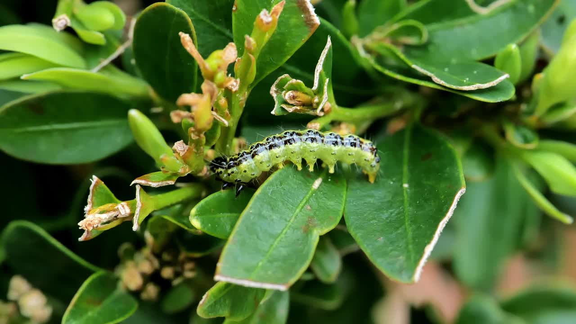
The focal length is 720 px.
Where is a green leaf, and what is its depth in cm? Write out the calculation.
Position in the image: (405, 202)
Opposite edges: (380, 268), (431, 130)
Span in pixels = sqrt((431 - 380)**2 + (268 - 130)**2) = 147 px
Actual span ~ 1.7 cm
Distance from the camera = focal length * actual span / span in pixels = 720 * 1.7 / 147 = 8.3 cm
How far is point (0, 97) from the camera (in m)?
0.096
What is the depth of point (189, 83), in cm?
8.8
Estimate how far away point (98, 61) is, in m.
0.091
